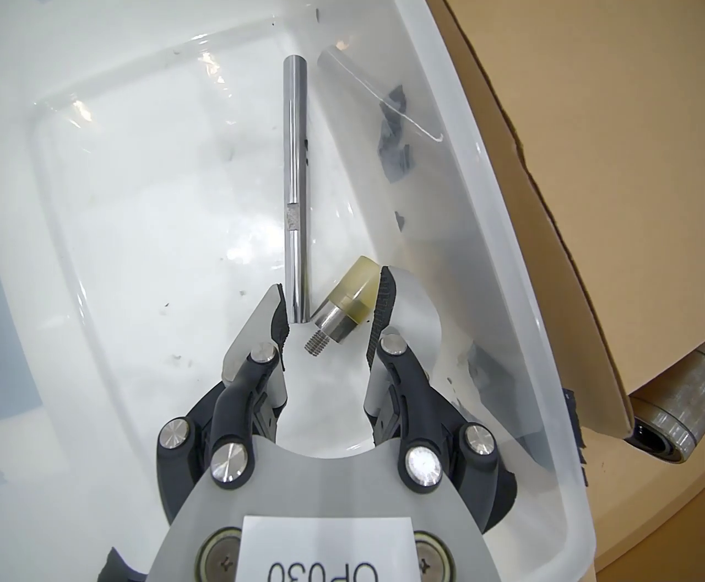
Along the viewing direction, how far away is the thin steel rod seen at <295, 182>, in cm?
14.6
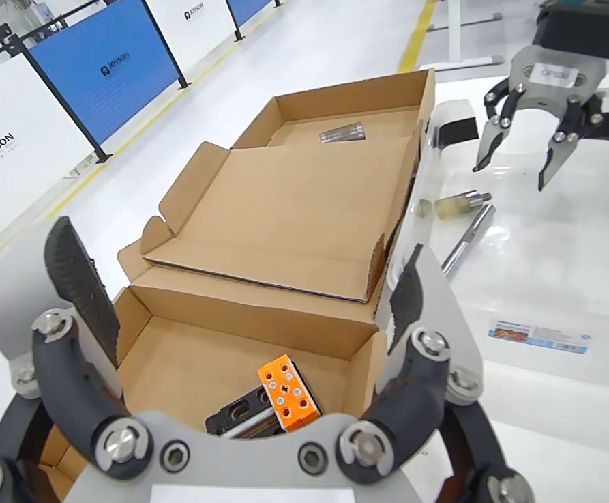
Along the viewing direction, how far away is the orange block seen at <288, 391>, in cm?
28.2
